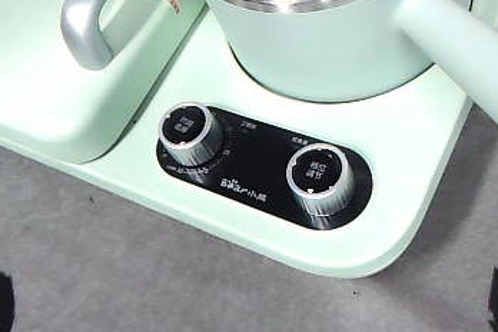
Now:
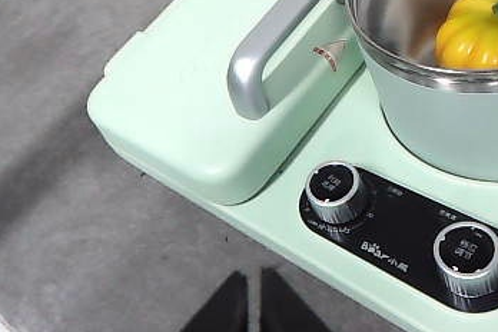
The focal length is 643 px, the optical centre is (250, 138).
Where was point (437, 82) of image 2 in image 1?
[274, 5]
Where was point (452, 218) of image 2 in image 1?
[303, 143]
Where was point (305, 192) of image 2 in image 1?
[160, 138]
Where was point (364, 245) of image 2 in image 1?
[223, 182]
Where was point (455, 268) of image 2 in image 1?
[309, 190]
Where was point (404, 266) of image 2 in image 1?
[262, 197]
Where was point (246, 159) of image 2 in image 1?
[95, 112]
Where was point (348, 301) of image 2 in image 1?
[218, 240]
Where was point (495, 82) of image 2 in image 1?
out of view
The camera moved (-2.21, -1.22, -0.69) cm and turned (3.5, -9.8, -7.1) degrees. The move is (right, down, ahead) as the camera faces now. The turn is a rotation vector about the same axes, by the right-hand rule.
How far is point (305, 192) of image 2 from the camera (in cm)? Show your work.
In image 1: (160, 138)
Lens distortion: small
With the camera's turn undone = (160, 138) rotated by (-3.5, 9.8, 7.1) degrees = (269, 173)
Parallax in x = 269 - 305 = -36 px
Pixels from centre = 269 - 250 = 19 px
Depth = (focal length * move right - pixels from centre * move ahead) / parallax = (643 * (-2.21) - 19 * (-0.69)) / (-36) = (-1421.03 - (-13.11)) / (-36) = -1407.92 / (-36) = 39.1 cm
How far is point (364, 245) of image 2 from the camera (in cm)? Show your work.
In image 1: (223, 182)
Lens distortion: small
With the camera's turn undone = (223, 182) rotated by (-3.5, 9.8, 7.1) degrees = (326, 225)
Parallax in x = 326 - 364 = -38 px
Pixels from centre = 326 - 250 = 76 px
Depth = (focal length * move right - pixels from centre * move ahead) / parallax = (643 * (-2.21) - 76 * (-0.69)) / (-38) = (-1421.03 - (-52.44)) / (-38) = -1368.59 / (-38) = 36.0 cm
